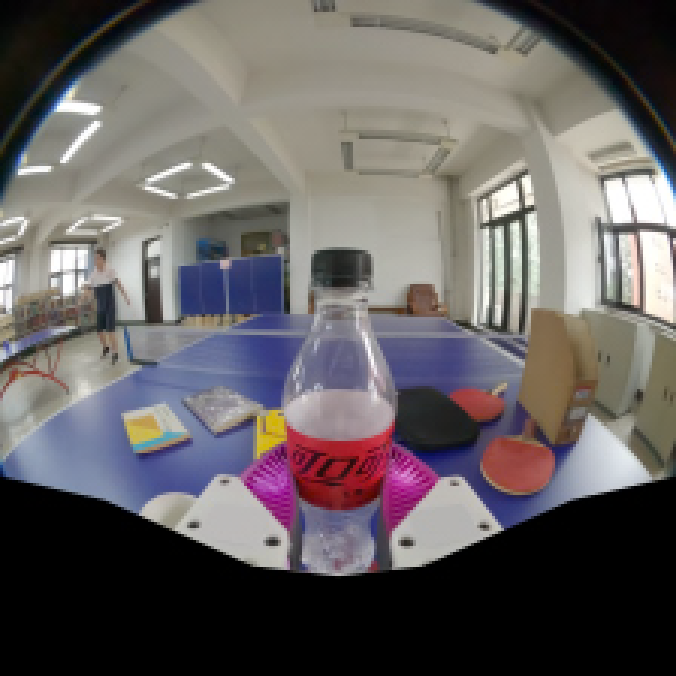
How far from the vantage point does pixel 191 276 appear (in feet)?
19.54

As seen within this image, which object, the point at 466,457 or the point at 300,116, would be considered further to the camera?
the point at 300,116

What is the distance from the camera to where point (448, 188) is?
533.8cm

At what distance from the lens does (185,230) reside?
638.9cm

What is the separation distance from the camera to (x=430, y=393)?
0.64 metres

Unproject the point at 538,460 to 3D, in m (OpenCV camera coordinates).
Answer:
(0.360, 0.221, 0.325)

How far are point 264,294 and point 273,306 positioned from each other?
1.179 ft

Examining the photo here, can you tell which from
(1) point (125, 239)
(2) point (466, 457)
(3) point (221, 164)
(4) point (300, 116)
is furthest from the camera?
(1) point (125, 239)

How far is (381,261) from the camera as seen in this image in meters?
5.89

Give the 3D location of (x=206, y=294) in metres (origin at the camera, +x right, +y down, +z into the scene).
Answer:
(-3.335, -1.090, 6.052)

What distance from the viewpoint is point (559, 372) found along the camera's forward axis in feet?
1.29

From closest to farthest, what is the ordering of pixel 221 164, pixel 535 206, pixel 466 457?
pixel 466 457 → pixel 535 206 → pixel 221 164

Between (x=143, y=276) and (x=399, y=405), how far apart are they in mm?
8632

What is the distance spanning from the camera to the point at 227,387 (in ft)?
2.40

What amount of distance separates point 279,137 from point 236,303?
4.00 m

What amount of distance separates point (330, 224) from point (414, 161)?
8.111 feet

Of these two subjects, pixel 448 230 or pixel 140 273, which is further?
pixel 140 273

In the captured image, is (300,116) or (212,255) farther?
(212,255)

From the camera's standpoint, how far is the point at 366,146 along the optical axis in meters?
3.98

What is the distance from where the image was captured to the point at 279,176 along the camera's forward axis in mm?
4110

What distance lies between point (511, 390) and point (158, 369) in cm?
122.3

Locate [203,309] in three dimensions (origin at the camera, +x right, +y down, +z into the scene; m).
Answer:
(-3.464, -0.719, 6.155)

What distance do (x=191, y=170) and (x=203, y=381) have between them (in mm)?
5660
